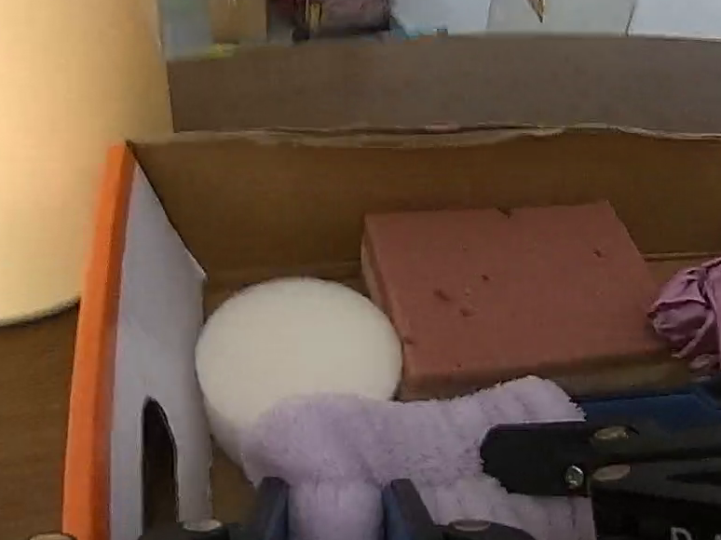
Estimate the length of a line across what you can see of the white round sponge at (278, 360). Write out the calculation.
Real span ~ 6.0 cm
Endpoints: (202, 393), (385, 315)
Apparent span = sqrt((385 - 202)**2 + (393 - 315)**2) = 199 px
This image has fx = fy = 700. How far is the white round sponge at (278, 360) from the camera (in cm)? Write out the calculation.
Depth = focal length * real span / apparent span = 700 * 6.0 / 199 = 21.1 cm
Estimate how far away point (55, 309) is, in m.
0.247
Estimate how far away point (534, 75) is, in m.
0.384
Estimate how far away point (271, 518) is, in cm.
11.4
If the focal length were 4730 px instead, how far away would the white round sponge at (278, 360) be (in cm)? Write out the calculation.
Depth = focal length * real span / apparent span = 4730 * 6.0 / 199 = 142.6 cm
